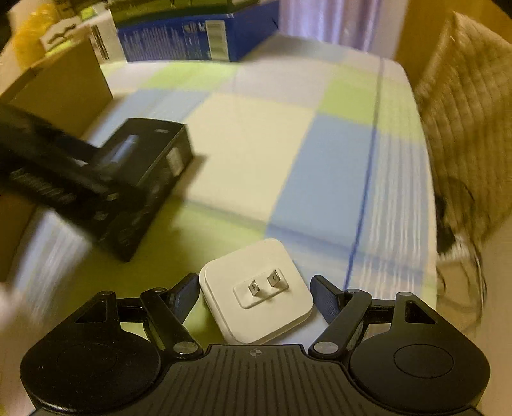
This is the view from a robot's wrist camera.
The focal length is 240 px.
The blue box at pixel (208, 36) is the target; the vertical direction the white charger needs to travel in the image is up.
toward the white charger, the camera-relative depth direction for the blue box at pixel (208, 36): closer
